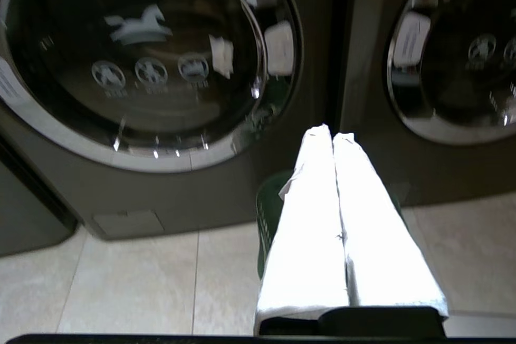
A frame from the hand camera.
Can u tell how long the peeling white sticker at column 416, row 26 is
Measure in inches. No need to be exact. Just the number. Answer: 4
The green laundry basket at column 268, row 200 — depth, in inches? No need to be exact. Just the number. Answer: 32
Calculate the distance from the peeling white sticker at column 416, row 26 to the green laundry basket at column 268, row 200. Measure in inches. No need to be exact. Just the number. Answer: 19
